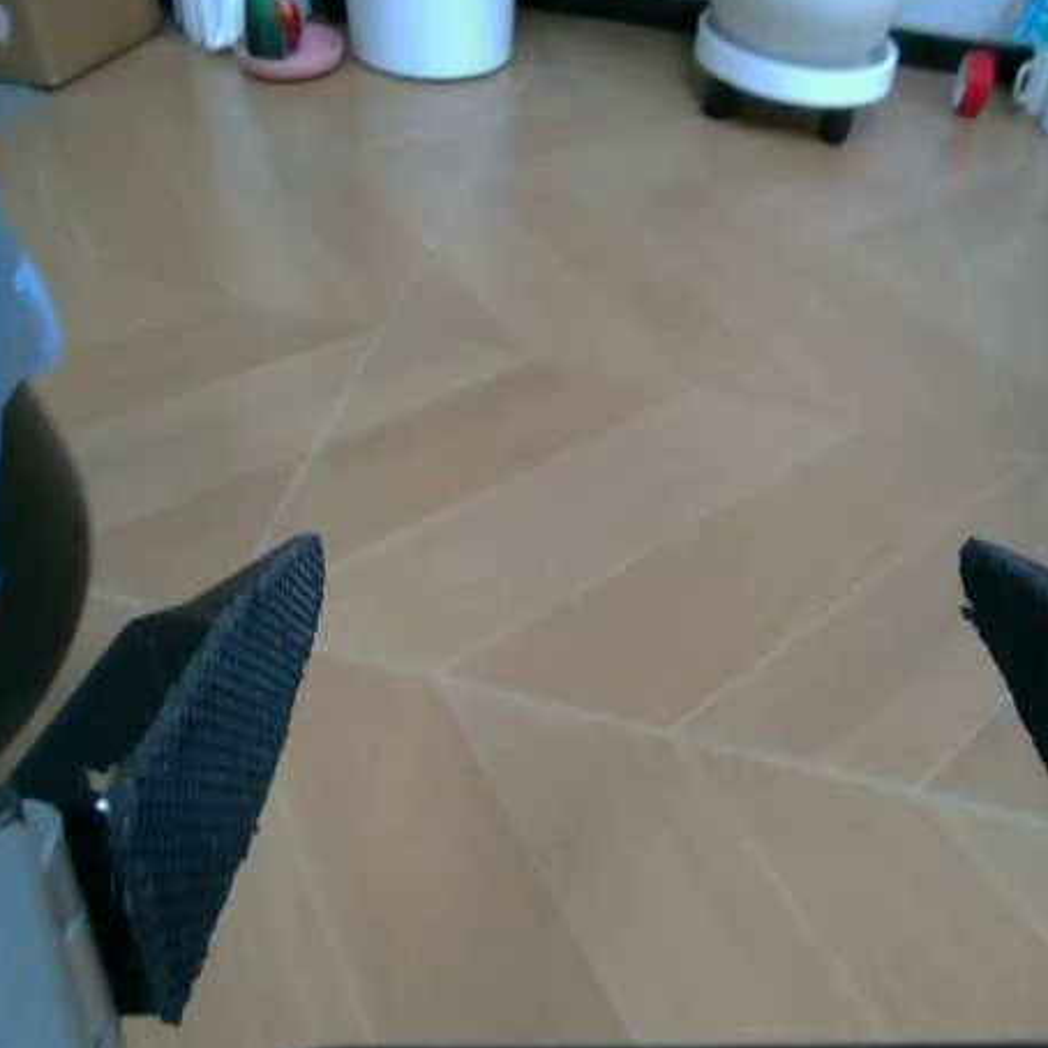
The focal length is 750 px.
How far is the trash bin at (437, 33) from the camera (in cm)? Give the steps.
True span ~ 32.3 cm
Edges: (352, 33), (511, 33)
Span in the image = 511 - 352 = 159 px
Distance = focal length * true span / span in the image = 750 * 32.3 / 159 = 152.4 cm
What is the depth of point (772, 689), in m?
0.654
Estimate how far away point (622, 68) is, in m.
1.624
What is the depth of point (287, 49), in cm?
147.8
